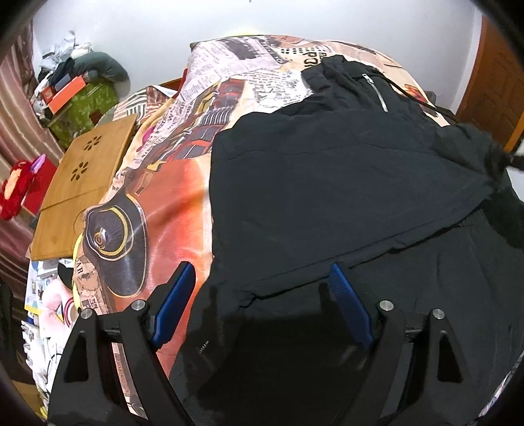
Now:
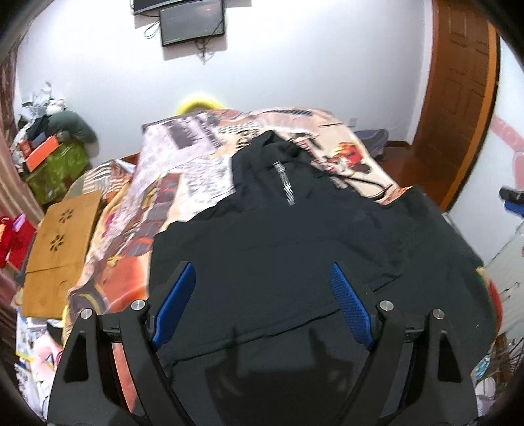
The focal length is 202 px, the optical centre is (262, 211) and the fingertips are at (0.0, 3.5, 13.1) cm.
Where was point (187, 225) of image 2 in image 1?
[268, 117]
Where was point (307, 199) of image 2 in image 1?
[399, 113]
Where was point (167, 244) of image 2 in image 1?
[240, 137]
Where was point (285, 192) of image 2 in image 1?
[380, 100]
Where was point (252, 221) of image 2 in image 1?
[350, 120]
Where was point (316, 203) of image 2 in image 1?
[409, 117]
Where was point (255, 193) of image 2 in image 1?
[346, 97]
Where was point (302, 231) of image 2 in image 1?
[403, 140]
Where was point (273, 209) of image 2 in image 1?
[370, 113]
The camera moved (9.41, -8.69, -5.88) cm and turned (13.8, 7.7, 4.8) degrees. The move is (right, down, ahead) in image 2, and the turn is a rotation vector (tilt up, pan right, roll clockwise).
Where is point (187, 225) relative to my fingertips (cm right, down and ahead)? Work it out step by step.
Same point in image 1: (268, 117)
Lens distortion: too large to triangulate
Depth ≈ 33.5 cm
Right of the camera ≈ -13.2 cm
Down from the camera ≈ 2.5 cm
Offset = (right, down, depth) - fingertips = (-13.2, 2.5, 33.5) - (0.0, 3.5, 13.1) = (-13.2, -1.0, 20.4) cm
Between the fingers? no
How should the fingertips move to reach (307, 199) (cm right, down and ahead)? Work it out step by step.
Same point in image 1: (399, 113)
Lens distortion: too large to triangulate
Depth ≈ 35.9 cm
Right of the camera = (x - centre x) × depth / focal length = (307 - 262) × 35.9 / 202 = 8.0 cm
Down from the camera = (y - centre y) × depth / focal length = (199 - 211) × 35.9 / 202 = -2.1 cm
Offset = (right, down, depth) - fingertips = (8.0, -2.1, 35.9) - (0.0, 3.5, 13.1) = (8.0, -5.6, 22.8) cm
Between the fingers? no
